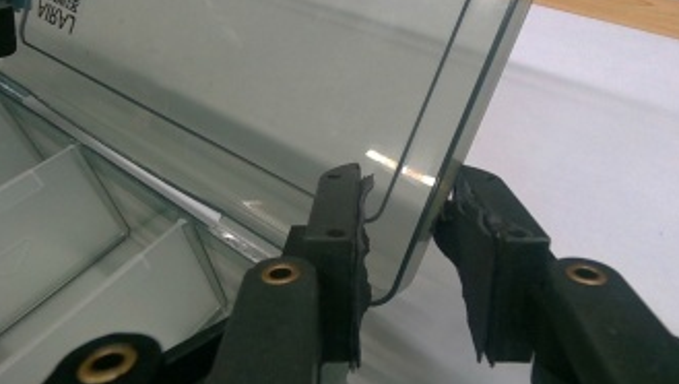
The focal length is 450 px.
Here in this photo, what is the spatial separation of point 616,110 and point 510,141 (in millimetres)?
54

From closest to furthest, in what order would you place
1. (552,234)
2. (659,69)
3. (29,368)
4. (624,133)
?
1. (29,368)
2. (552,234)
3. (624,133)
4. (659,69)

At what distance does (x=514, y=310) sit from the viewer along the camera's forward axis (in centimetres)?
7.4

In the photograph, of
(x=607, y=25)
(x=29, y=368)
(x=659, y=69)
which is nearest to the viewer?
(x=29, y=368)

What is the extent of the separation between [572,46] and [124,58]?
0.207 metres

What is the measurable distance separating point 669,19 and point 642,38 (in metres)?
0.076

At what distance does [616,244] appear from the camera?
0.144m

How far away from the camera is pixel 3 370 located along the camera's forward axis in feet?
0.288

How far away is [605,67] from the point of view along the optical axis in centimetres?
20.9

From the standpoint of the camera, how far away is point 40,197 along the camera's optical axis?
5.15 inches

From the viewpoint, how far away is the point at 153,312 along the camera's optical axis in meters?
0.109

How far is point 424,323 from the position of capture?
133mm

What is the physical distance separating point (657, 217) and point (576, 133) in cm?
4.7

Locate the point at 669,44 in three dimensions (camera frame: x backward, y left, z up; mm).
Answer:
(-216, -170, 76)

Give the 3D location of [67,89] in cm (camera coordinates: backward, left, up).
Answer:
(-17.0, 10.0, 3.8)

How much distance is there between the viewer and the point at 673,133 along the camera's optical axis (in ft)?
0.575

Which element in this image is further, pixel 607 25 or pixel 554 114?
pixel 607 25

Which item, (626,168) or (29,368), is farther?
(626,168)

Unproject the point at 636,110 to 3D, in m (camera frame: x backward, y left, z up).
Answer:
(-0.186, -0.130, 0.036)

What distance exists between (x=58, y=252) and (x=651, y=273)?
0.185m

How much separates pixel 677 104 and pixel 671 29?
112 millimetres

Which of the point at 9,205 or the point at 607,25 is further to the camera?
the point at 607,25

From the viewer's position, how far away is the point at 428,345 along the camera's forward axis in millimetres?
128
